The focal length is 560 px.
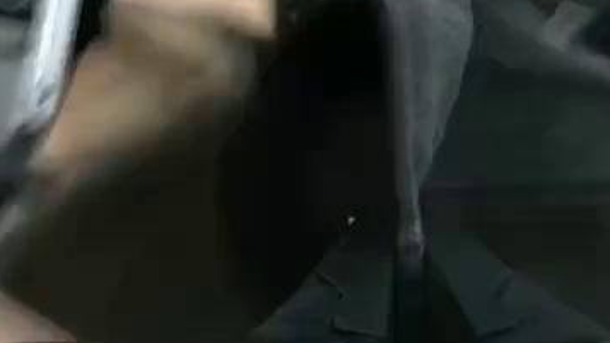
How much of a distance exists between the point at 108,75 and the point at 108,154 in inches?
4.05

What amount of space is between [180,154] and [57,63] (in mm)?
116

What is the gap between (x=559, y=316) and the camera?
64 millimetres

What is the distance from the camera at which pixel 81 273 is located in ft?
1.11

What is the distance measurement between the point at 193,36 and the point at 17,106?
0.14 m

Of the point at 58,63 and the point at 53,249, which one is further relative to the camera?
the point at 58,63

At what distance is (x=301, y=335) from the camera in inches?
2.37

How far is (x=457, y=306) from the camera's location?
70 millimetres

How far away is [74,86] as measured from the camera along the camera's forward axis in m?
0.43

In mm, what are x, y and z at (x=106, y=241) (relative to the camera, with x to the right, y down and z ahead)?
(-122, 43, 357)

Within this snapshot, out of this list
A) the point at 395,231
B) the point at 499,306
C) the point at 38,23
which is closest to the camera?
the point at 499,306

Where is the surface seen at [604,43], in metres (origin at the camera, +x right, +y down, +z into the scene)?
(0.212, -0.091, 0.371)

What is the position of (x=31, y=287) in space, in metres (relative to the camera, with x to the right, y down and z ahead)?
(-0.151, 0.064, 0.325)

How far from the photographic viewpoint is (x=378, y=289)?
7.1 centimetres

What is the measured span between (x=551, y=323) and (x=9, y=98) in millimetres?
439

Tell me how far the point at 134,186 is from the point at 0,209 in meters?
0.08

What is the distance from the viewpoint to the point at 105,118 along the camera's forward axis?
1.242 ft

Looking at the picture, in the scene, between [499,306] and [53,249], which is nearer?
[499,306]

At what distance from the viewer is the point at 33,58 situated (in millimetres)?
413

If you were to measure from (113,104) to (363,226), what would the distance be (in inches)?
12.95

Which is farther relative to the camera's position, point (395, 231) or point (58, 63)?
point (58, 63)

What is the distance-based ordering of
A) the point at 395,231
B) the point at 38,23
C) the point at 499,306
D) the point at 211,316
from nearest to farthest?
the point at 499,306, the point at 395,231, the point at 211,316, the point at 38,23

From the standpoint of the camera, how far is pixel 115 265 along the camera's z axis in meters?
0.35
